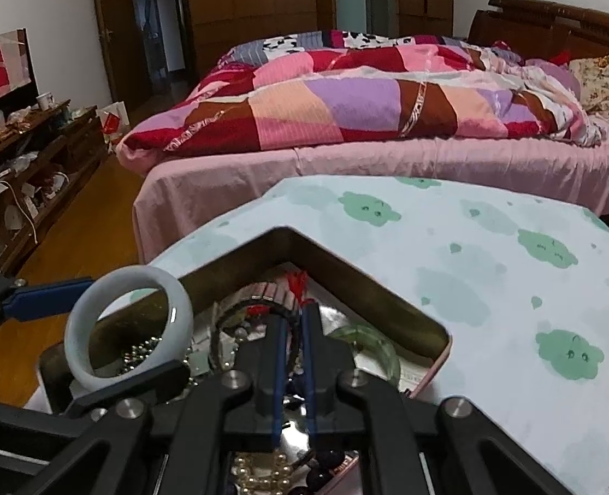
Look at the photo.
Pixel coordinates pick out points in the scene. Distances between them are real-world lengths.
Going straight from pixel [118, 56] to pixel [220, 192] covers 306.8 centimeters.
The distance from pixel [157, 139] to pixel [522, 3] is 251.0 centimeters.
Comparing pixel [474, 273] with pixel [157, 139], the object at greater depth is pixel [157, 139].
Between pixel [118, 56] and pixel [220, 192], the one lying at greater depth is pixel [118, 56].
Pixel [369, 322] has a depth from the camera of 22.5 centimeters.
